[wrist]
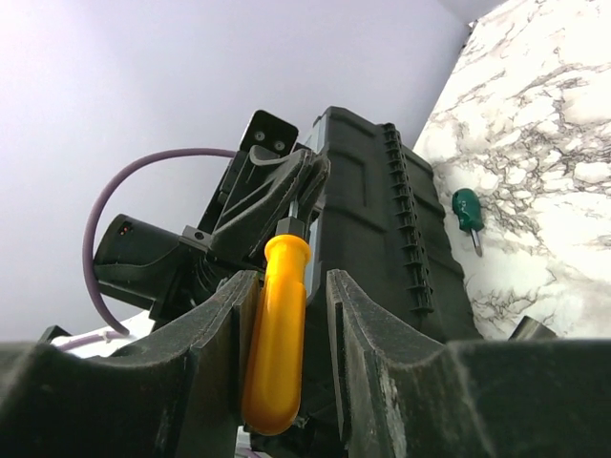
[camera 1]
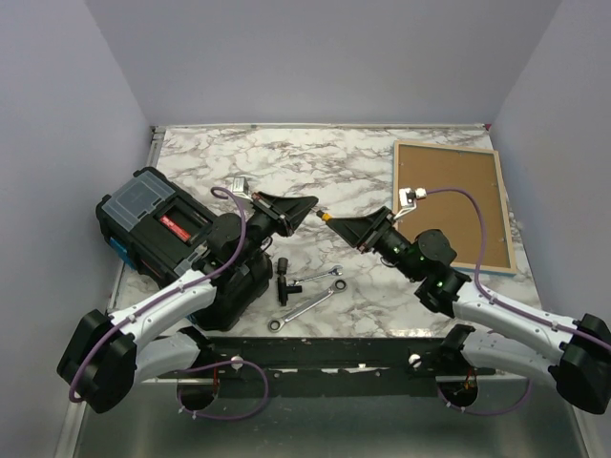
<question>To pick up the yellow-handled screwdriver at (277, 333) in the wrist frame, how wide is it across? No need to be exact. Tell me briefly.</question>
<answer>The real width of the yellow-handled screwdriver at (277, 333) in the wrist frame is roughly 15mm.</answer>
